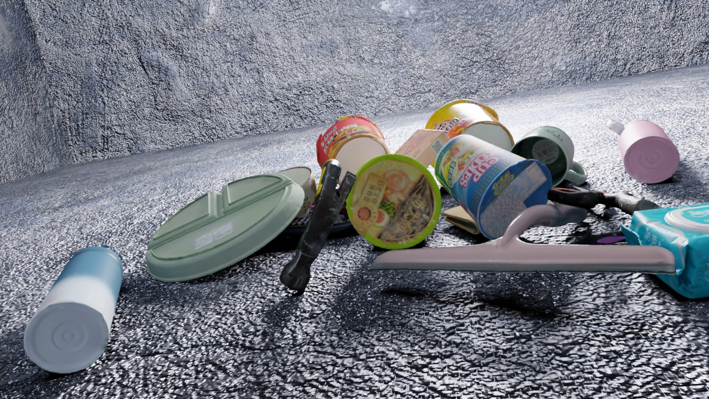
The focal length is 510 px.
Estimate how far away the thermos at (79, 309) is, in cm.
52.1
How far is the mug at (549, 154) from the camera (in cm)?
76.4
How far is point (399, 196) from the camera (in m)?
0.588
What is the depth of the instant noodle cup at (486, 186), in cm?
58.2
